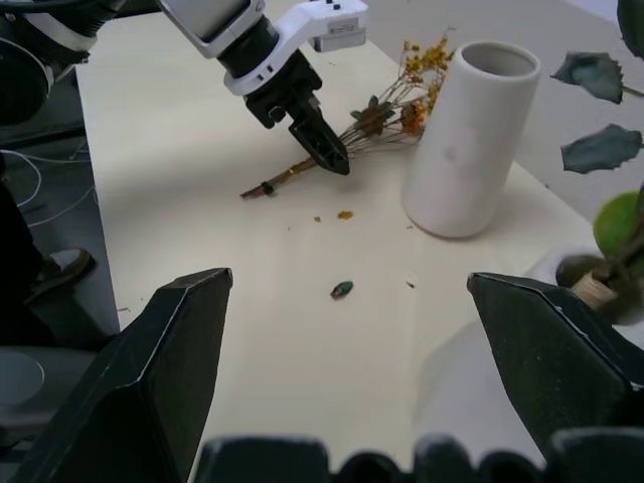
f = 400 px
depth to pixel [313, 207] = 36.8 centimetres
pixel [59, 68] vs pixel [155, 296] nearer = pixel [155, 296]
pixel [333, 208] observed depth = 36.7 centimetres
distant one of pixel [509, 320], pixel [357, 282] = pixel [357, 282]
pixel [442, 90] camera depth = 28.2 centimetres
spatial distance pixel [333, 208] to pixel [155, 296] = 29.8 centimetres
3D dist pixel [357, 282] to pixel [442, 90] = 15.5 centimetres
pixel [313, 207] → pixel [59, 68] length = 22.2 centimetres
